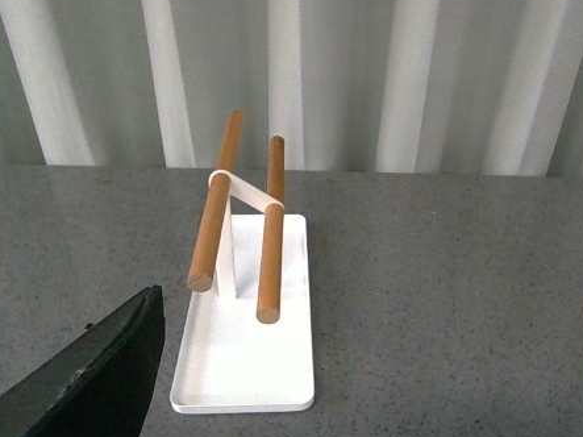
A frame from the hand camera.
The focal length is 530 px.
The distance between the lens and point (26, 402) is 71 millimeters.
In camera coordinates, point (69, 240) has a depth of 578 millimeters.
Taking depth into account, point (69, 240) and point (32, 325) are 127 millimeters apart.
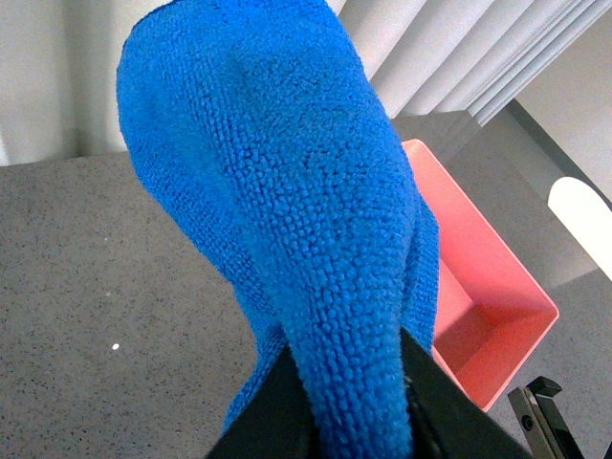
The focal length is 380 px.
The distance between the lens and point (61, 357) is 341 millimeters.
In camera coordinates, point (130, 427) has a depth of 335 millimeters.
Taking depth into account, point (50, 435) and point (222, 103) are 343 millimeters apart.
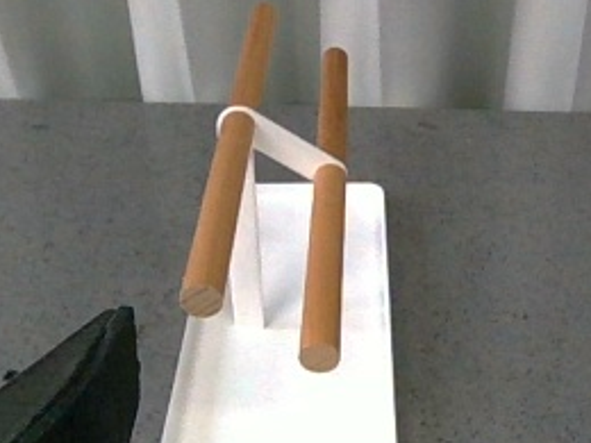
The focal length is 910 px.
The distance between the lens and point (119, 400) is 100 millimeters.
In camera coordinates, point (85, 103) has a depth of 725 millimeters.
Taking depth into account, point (169, 26) and point (85, 103) are 100 millimeters apart.
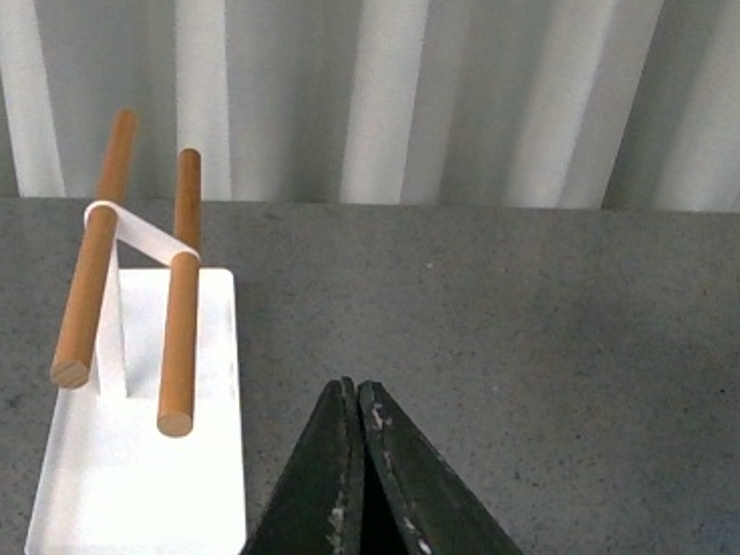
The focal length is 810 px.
The distance between the lens and point (646, 256) is 692 millimeters.
In camera coordinates, point (163, 113) has a depth of 673 millimeters.
Taking depth into account, point (724, 133) and point (728, 413) are 292 millimeters apart.
